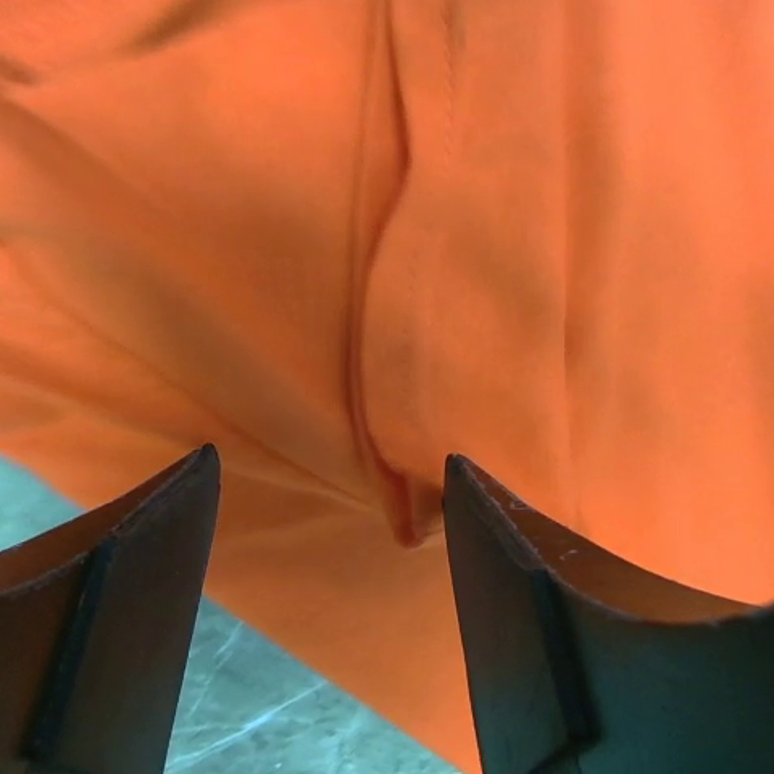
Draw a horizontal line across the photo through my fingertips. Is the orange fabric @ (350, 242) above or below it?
above
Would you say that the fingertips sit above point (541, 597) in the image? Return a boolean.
true
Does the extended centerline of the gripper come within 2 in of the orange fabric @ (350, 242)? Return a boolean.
true
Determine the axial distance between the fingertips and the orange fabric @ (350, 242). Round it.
approximately 0.05 m
